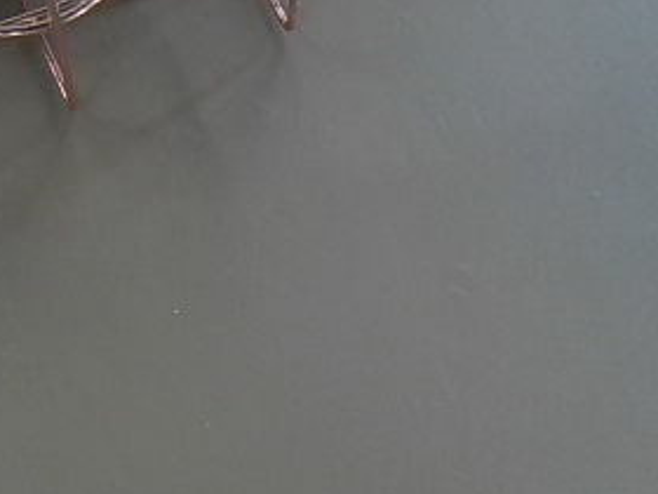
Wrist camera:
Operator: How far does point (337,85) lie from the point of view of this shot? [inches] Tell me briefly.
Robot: It's about 17.2 inches away.
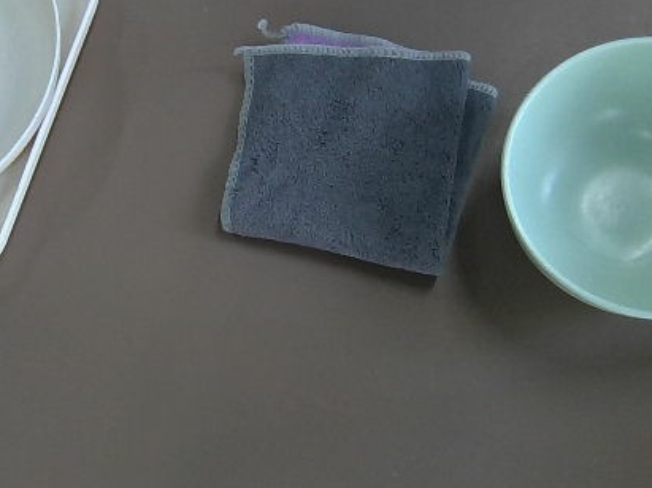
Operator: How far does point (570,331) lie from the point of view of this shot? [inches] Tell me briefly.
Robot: It's about 14.9 inches away.
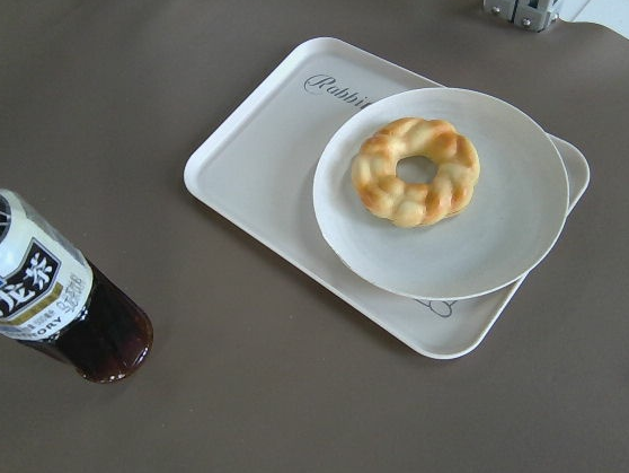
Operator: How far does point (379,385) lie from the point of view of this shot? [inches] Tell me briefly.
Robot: It's about 15.2 inches away.
